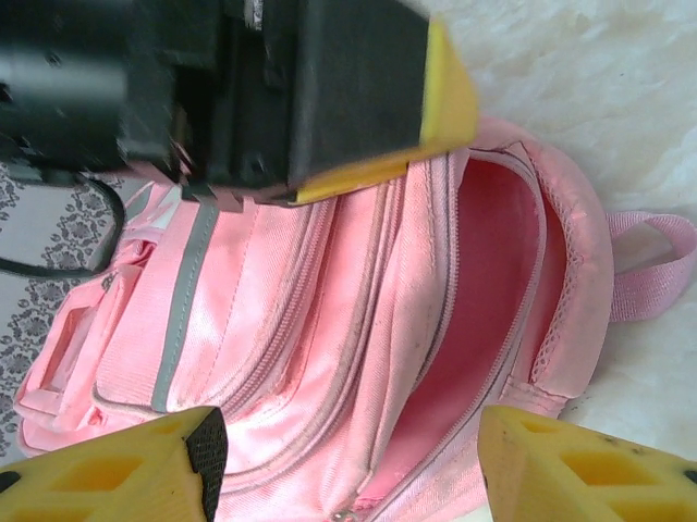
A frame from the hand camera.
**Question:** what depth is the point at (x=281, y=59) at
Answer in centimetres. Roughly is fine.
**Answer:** about 11 centimetres

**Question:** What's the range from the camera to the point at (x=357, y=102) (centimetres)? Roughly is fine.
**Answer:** about 11 centimetres

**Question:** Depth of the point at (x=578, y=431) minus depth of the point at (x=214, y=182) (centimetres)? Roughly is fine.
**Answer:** about -3 centimetres

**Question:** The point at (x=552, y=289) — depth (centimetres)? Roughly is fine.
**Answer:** about 19 centimetres

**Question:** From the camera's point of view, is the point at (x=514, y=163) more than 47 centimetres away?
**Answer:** no

